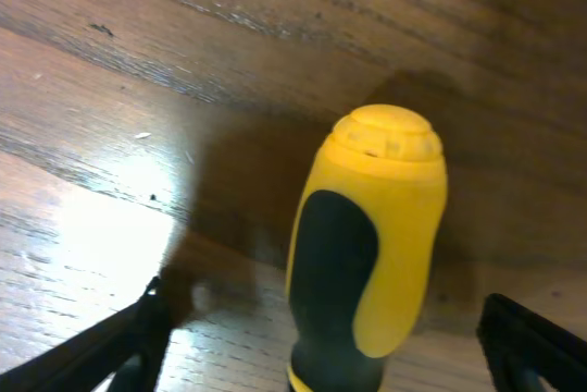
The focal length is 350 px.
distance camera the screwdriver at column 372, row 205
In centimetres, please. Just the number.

6

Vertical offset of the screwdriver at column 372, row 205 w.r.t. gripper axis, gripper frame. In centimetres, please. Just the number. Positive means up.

+4

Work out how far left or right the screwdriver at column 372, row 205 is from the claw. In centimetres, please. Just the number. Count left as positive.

-1

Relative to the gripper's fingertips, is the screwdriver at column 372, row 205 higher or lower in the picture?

higher

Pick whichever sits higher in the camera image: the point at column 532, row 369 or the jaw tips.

the jaw tips

